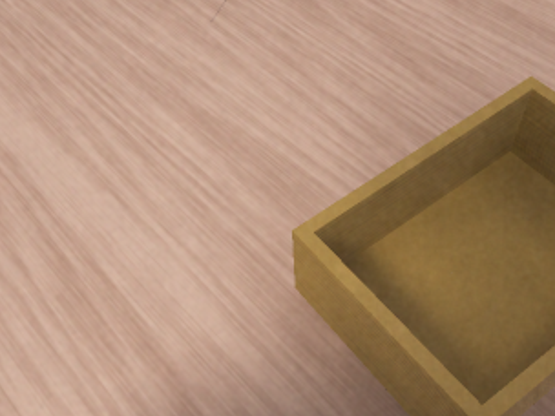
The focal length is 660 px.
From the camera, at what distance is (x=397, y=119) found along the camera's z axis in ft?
0.835

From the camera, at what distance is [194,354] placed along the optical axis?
200mm

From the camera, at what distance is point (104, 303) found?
0.212 meters

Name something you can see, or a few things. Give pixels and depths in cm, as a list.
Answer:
- tray [499, 260]: 21.2 cm

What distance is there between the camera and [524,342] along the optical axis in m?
0.194

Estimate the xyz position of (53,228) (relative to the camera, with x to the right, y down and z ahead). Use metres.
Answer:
(-0.079, 0.007, 0.231)

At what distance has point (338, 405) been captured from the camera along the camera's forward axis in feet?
0.617

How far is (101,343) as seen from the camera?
0.668ft

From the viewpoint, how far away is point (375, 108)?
0.259 metres

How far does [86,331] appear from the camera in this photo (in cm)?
20.7
